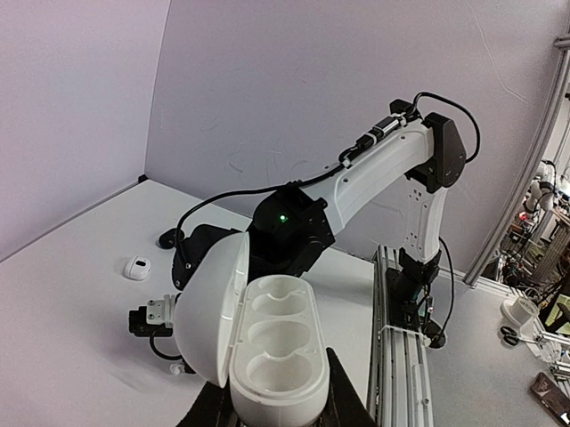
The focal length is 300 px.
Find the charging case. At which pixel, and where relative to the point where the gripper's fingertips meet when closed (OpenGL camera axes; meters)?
(272,343), offset (-0.001, 0.018, 0.020)

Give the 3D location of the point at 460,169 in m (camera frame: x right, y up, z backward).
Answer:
(0.268, 0.057, -0.386)

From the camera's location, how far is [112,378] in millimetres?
331

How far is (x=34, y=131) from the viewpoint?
1.484ft

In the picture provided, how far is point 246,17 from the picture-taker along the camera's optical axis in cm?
65.8

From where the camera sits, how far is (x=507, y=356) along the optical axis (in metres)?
0.51

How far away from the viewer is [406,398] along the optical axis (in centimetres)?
39.6

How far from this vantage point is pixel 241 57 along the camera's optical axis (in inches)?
27.69

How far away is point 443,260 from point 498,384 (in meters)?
0.40

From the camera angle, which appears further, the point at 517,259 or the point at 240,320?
the point at 517,259

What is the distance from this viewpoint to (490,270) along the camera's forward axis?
6.932 ft

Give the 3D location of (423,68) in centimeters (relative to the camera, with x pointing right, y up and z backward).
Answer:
(34.3, 32.5, -60.1)

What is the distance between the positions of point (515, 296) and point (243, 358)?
1.07 m

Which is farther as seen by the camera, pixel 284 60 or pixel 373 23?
pixel 284 60

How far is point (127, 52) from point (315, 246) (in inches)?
26.50

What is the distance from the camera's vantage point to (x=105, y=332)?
0.39m

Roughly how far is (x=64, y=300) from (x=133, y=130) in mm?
529

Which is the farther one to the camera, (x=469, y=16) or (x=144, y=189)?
(x=144, y=189)
